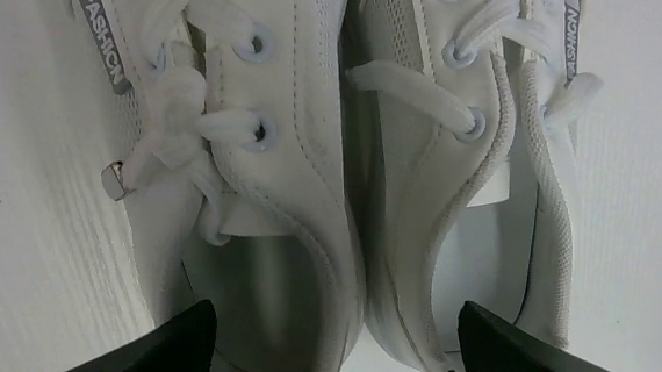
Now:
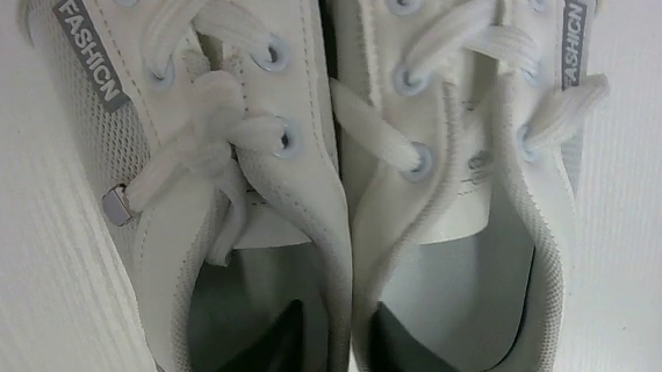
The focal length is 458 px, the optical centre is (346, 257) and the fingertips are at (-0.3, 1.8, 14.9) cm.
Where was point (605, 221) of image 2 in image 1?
[598, 217]
